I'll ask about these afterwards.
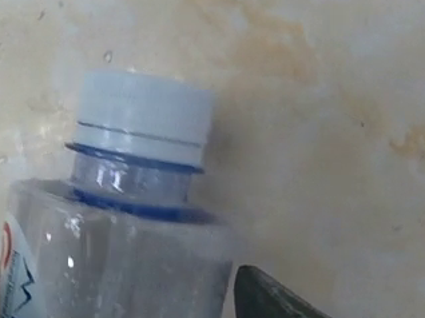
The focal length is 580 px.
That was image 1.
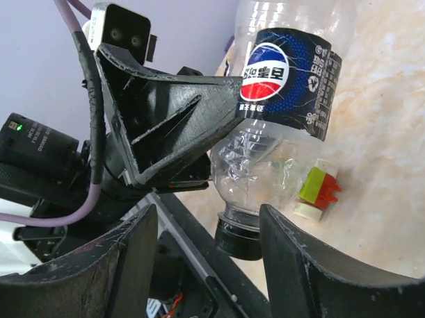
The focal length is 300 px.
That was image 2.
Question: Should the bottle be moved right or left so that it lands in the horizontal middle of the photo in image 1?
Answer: right

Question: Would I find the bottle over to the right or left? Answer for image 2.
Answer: right

